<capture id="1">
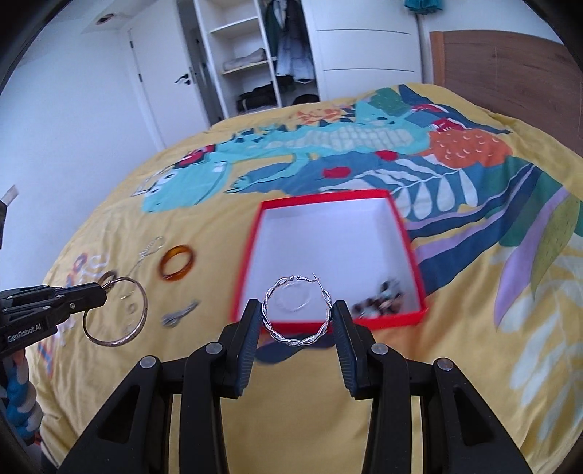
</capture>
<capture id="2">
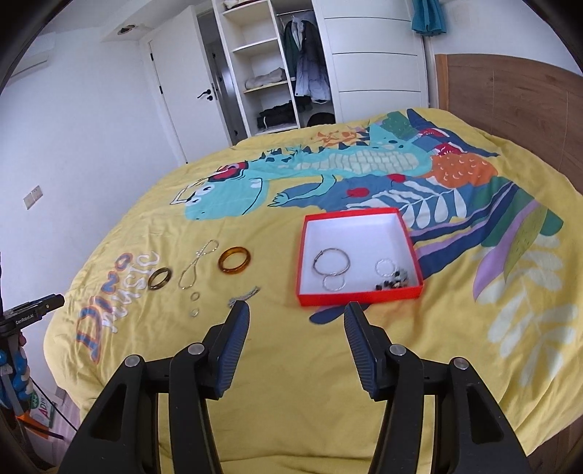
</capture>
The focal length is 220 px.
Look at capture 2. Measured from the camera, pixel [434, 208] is 466 millimeters away.
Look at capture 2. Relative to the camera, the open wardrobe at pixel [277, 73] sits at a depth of 1369 millimeters.
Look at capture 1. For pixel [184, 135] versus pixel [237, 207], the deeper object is pixel [184, 135].
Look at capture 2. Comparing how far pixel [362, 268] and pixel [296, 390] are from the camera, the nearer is pixel [296, 390].
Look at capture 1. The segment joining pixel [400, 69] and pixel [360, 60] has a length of 286 millimeters.
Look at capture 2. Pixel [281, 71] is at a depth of 1368 millimeters.
